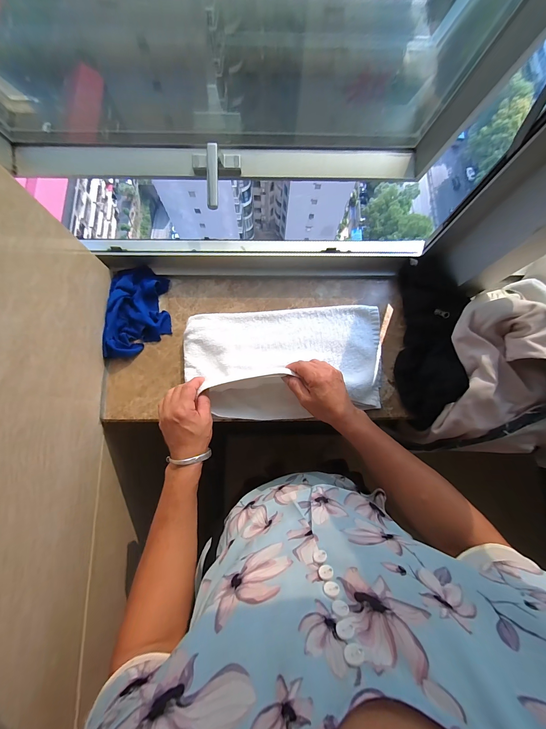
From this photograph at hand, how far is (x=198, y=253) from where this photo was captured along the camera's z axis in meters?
0.592

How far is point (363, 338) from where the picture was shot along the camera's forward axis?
21.74 inches

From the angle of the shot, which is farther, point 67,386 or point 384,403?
point 384,403

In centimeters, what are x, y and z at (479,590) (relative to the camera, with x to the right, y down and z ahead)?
(16.3, 17.7, 21.7)

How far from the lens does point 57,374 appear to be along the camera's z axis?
0.442m

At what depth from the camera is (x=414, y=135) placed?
0.594 metres

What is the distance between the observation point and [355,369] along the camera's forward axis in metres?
0.536

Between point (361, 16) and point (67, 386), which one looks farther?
point (361, 16)

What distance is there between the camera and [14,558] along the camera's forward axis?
0.360m

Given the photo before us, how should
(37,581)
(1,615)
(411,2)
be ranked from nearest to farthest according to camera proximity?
(1,615)
(37,581)
(411,2)

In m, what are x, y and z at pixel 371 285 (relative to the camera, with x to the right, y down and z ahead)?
(0.215, -0.173, 0.599)

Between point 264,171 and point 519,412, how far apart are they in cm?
67.2

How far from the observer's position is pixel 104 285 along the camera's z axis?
568 mm

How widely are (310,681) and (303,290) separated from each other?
0.556 metres

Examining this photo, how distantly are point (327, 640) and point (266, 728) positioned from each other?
57mm

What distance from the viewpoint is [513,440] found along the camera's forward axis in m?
0.513

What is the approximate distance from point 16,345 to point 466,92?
0.756m

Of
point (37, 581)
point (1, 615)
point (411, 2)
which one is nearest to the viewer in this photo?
point (1, 615)

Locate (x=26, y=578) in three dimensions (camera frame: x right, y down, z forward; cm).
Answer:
(-34.0, 29.5, 38.0)

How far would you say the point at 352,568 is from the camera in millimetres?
239

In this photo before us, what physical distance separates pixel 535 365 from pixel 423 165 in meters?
0.438

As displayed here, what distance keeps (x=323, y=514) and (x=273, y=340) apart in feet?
1.051
